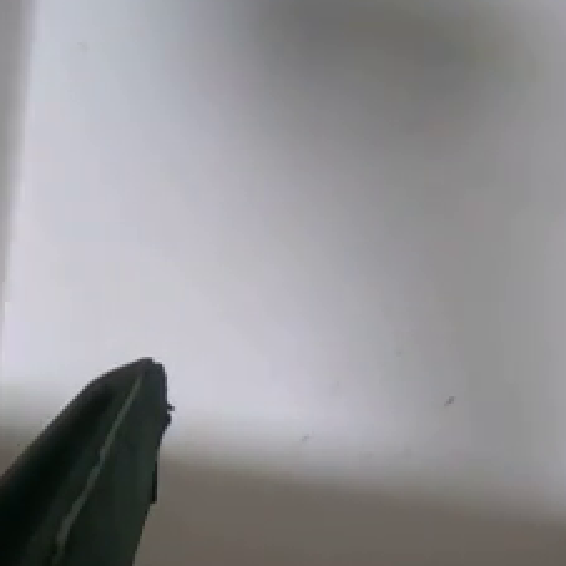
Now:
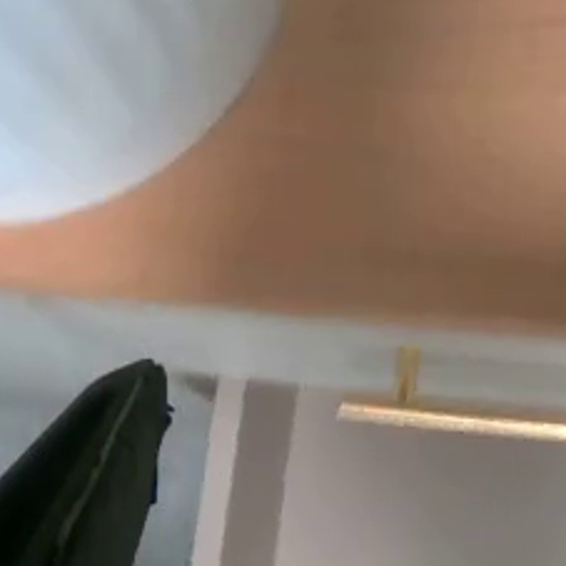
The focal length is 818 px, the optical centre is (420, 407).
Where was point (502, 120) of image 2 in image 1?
out of view
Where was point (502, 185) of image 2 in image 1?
out of view
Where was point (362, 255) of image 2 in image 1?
out of view
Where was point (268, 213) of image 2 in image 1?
out of view
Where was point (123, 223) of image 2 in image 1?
out of view
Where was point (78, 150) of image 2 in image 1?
out of view
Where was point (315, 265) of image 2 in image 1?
out of view
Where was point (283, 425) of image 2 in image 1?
out of view
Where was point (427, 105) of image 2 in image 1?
out of view
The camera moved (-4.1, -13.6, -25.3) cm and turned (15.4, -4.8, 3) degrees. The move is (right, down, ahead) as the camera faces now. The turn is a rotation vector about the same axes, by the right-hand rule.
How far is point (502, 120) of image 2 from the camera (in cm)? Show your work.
In image 1: out of view, so can't triangulate
Depth: about 25.3 cm
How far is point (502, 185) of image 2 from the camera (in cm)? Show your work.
In image 1: out of view, so can't triangulate
Depth: about 24.9 cm
